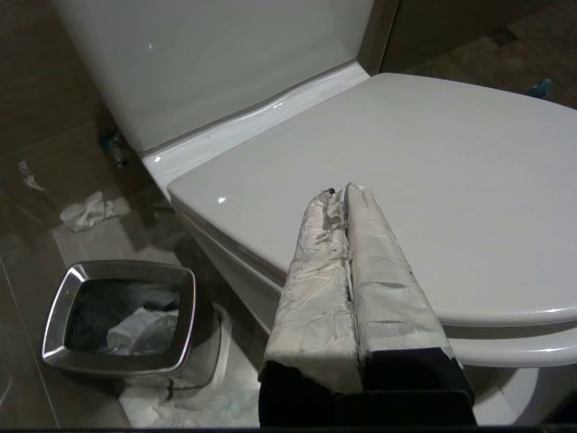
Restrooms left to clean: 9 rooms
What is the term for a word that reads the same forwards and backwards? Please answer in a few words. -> A palindrome
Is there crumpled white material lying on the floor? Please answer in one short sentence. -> Yes, there is crumpled white material on the floor.
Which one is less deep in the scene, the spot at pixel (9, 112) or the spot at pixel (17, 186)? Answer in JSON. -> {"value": "spot at pixel (9, 112)"}
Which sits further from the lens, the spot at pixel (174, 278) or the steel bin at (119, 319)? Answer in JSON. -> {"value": "steel bin at (119, 319)"}
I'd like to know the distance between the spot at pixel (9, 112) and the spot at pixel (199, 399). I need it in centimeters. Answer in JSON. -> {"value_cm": 65.5}
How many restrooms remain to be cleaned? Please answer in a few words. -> 9 rooms
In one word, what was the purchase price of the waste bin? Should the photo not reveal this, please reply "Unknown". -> Unknown
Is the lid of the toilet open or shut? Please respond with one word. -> Shut
